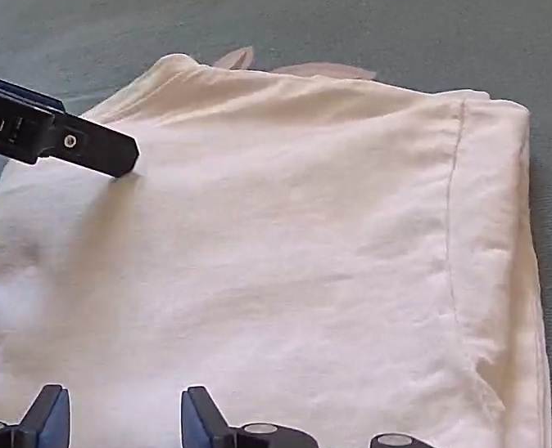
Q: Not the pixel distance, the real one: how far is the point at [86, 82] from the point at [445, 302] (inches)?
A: about 9.9 in
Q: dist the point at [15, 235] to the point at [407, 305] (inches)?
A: about 6.8 in
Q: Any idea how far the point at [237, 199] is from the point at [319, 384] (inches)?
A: about 3.5 in
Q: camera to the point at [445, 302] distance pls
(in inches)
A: about 7.7 in
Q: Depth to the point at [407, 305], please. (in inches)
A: about 7.8 in
